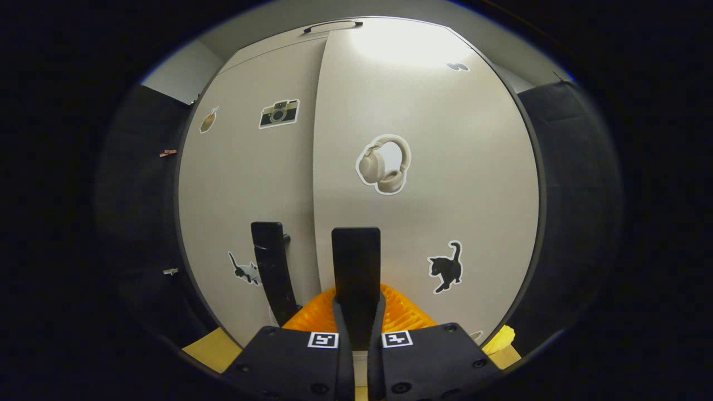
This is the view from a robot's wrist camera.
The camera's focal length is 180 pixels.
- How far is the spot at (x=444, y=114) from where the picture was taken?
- 13.8 cm
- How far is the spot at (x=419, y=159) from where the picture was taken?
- 14.3 cm
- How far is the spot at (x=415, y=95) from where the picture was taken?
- 14.0 cm
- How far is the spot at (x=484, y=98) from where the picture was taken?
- 12.9 cm
